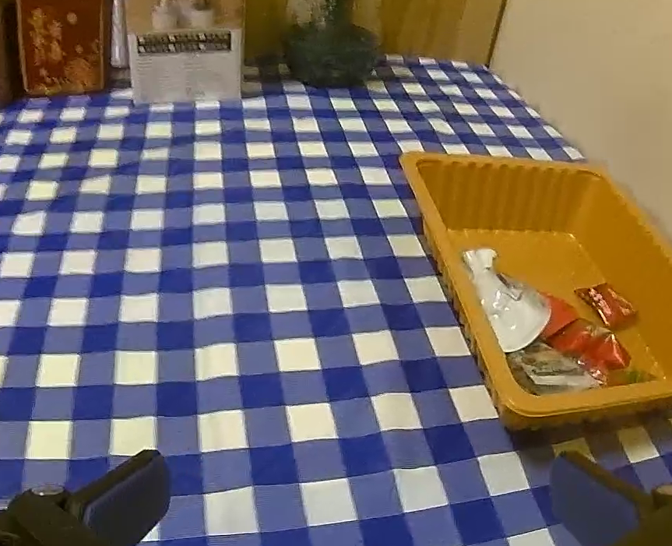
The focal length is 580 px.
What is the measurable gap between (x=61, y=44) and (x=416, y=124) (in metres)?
0.446

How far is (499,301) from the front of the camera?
0.390m

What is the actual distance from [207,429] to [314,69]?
1.693 feet

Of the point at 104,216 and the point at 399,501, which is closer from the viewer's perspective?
the point at 399,501

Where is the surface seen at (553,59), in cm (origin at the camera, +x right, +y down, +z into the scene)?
(29.4, -29.8, 72.2)

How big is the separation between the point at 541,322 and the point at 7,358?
36.6 centimetres

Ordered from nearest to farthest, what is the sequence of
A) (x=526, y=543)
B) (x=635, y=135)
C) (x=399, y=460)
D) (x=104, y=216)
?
(x=526, y=543)
(x=399, y=460)
(x=104, y=216)
(x=635, y=135)

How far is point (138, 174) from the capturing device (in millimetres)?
543

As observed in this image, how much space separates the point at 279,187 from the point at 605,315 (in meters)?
0.316

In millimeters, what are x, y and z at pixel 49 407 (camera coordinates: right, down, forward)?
(-184, 83, 333)

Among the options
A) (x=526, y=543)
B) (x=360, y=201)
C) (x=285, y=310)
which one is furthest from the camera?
(x=360, y=201)

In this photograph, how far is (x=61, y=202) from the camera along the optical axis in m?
0.497

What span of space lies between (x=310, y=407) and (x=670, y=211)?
44.5cm

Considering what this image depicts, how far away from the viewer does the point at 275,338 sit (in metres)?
0.401

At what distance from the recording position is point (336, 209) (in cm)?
52.8

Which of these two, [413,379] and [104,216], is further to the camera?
[104,216]

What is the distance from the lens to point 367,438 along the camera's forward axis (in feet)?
1.129

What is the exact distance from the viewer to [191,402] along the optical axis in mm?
353

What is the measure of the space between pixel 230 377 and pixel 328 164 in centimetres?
28.6

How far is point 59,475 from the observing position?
0.298 m

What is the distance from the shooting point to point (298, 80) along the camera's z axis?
2.412ft

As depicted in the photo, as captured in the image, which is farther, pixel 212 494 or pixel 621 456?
pixel 621 456

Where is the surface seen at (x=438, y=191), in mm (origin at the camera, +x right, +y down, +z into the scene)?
(89, -72, 501)
